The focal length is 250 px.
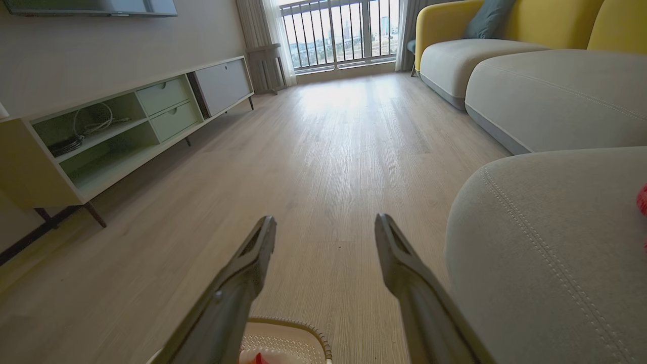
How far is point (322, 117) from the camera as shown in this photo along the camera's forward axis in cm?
200.1

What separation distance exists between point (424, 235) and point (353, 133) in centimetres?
96.3

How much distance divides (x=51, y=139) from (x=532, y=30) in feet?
8.902

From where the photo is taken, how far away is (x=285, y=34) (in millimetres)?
3276

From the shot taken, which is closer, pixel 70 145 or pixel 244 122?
pixel 70 145

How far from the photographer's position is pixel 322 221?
899 mm

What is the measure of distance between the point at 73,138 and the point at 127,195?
0.381 m

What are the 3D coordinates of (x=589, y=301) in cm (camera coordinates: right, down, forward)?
(23.3, 10.5, 20.6)

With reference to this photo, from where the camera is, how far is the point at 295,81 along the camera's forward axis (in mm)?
3469

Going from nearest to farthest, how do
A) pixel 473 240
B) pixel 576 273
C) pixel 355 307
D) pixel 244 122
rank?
pixel 576 273 → pixel 473 240 → pixel 355 307 → pixel 244 122

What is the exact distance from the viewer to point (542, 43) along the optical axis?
143.9 centimetres

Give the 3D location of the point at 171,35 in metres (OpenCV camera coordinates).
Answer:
(-1.221, -1.181, 1.987)

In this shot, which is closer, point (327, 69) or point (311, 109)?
point (311, 109)

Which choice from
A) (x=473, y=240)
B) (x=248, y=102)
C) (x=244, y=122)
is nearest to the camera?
(x=473, y=240)

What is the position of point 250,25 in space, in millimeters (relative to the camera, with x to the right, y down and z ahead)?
(-887, -1923, 3054)

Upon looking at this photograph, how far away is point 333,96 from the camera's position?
2.569 meters

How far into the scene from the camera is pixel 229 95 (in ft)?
6.919

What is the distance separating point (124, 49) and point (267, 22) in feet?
6.118

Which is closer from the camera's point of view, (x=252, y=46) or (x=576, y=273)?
(x=576, y=273)

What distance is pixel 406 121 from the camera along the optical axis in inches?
63.56

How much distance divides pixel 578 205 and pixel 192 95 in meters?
1.907

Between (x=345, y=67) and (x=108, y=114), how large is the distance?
9.131 feet

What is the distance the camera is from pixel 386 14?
3170mm
